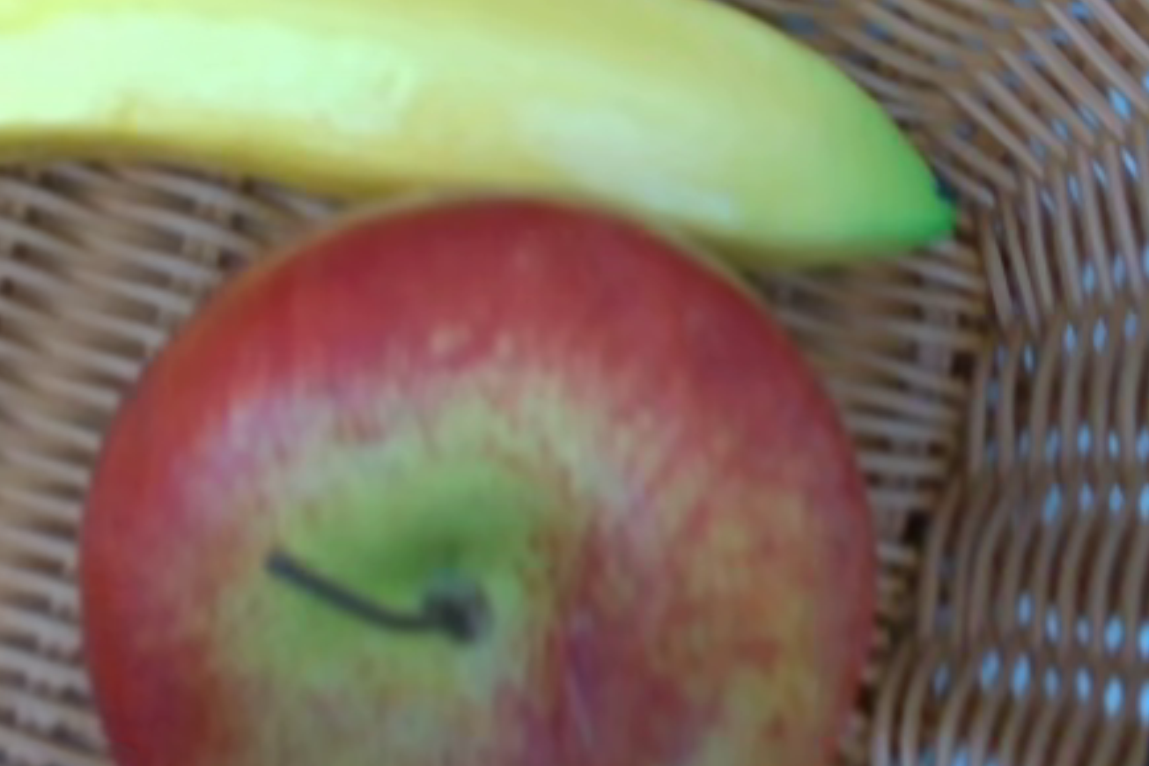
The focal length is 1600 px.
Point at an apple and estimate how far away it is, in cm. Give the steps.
Pixel: (479, 529)
Opposite edges: (94, 680), (863, 488)
Span in the image = √((863 - 94)² + (680 - 488)²) = 793 px
Real span ≈ 7.3 cm
Depth = focal length · real span / span in the image = 1600 · 7.3 / 793 = 14.7 cm
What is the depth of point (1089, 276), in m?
0.205
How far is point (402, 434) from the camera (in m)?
0.139
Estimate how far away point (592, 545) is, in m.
0.140
